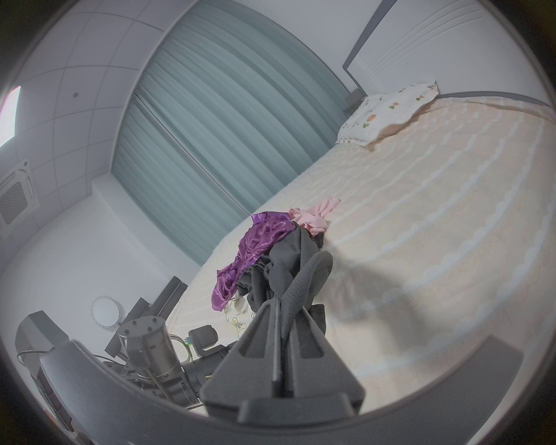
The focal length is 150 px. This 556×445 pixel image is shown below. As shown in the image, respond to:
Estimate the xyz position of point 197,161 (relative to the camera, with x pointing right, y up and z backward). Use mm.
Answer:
(-972, 740, -1619)

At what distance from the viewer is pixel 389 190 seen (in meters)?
0.283

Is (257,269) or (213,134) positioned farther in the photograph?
(213,134)

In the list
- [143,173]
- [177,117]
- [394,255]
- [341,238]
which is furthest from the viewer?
[143,173]

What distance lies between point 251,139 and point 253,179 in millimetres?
440

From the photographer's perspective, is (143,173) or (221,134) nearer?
(221,134)

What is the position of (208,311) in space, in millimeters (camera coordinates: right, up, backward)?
(-273, -348, -507)

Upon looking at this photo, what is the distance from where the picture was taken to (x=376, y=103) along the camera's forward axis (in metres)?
0.587

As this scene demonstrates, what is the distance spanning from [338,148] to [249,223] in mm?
846

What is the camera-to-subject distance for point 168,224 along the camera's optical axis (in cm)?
226.5

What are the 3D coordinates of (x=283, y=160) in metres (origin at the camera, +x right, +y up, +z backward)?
(0.061, 0.645, -1.503)

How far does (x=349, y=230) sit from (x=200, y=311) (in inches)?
26.20

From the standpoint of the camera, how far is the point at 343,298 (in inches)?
7.98

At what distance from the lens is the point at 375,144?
0.481 m

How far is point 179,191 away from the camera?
6.183 ft

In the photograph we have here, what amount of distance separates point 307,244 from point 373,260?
116 millimetres

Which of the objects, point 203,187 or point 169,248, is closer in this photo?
point 203,187

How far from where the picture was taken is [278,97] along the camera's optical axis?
3.885ft

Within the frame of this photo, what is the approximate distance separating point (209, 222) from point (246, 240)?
1.802 m

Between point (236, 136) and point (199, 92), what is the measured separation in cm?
69.2

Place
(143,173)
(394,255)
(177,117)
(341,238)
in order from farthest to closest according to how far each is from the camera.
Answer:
1. (143,173)
2. (177,117)
3. (341,238)
4. (394,255)

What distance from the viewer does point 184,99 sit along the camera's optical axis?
1232mm

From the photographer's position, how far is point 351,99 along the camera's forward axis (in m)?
0.993
